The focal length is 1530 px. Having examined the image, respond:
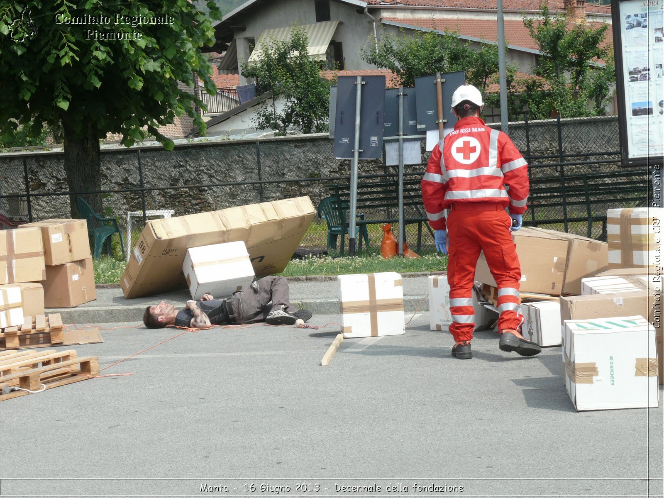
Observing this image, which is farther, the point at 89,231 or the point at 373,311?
the point at 89,231

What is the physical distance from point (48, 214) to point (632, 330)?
30.5 meters

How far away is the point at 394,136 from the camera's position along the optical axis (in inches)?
1006

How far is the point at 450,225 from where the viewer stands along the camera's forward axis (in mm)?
12414

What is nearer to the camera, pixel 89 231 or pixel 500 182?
pixel 500 182

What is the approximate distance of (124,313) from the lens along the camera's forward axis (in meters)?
19.5

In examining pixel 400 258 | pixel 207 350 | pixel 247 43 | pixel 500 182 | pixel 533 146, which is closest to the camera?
pixel 500 182

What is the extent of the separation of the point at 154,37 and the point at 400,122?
4.36m

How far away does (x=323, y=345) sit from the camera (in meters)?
14.6

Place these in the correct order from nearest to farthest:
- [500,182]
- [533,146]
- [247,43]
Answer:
[500,182] < [533,146] < [247,43]

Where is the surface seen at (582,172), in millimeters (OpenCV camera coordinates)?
(5500, -1669, 33500)

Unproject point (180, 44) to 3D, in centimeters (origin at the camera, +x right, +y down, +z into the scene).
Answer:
(-258, -348, 2602)

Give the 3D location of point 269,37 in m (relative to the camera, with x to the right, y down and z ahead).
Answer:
(-2.77, -9.37, 67.87)

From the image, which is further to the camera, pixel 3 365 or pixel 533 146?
pixel 533 146

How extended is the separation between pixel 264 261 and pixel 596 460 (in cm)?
1382

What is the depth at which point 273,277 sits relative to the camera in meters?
17.4

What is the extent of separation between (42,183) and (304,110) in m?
15.0

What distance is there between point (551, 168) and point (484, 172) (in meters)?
22.0

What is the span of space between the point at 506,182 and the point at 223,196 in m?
24.3

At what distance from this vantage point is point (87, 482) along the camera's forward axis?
7937mm

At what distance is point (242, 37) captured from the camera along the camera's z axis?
75.1 meters

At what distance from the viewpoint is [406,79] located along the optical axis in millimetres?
52125

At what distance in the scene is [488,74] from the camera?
51.2 metres
